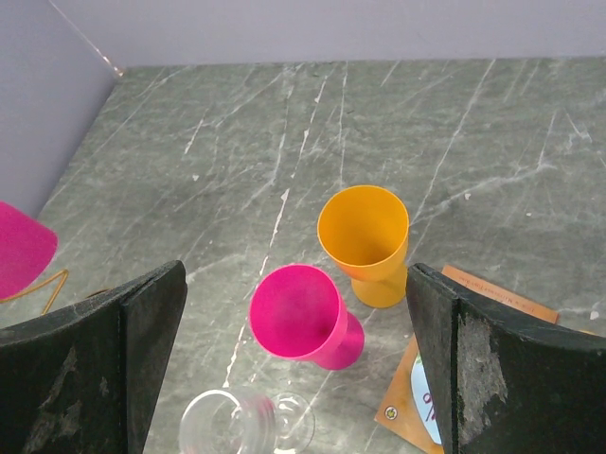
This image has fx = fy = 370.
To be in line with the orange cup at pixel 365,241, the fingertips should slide six centimetres right.
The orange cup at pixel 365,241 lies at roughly forty-two centimetres from the camera.
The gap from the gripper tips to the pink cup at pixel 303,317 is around twenty-seven centimetres.
